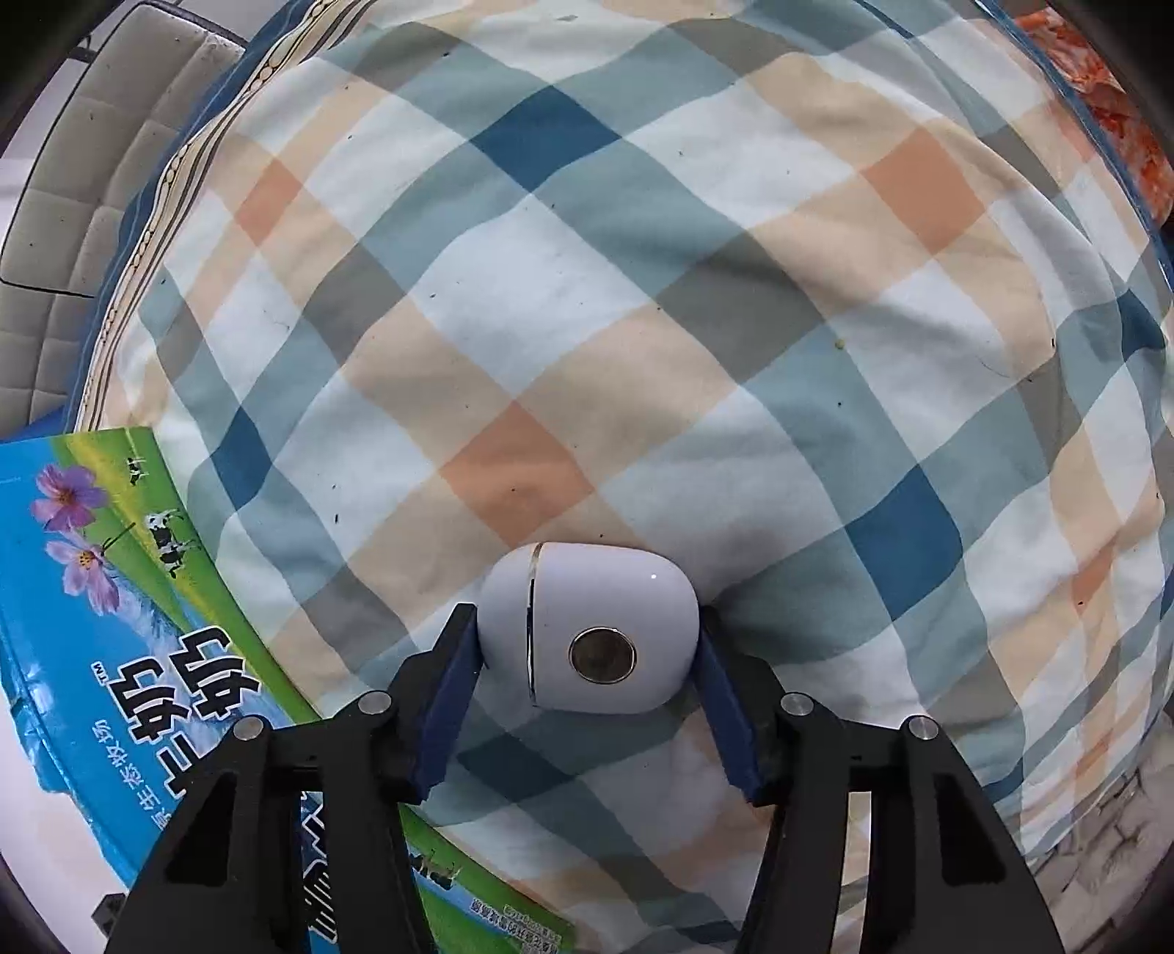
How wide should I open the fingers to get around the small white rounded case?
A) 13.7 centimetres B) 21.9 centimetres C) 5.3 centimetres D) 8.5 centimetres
C
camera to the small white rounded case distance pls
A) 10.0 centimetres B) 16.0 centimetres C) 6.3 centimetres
A
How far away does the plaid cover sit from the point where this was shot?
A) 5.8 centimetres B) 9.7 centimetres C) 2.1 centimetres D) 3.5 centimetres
B
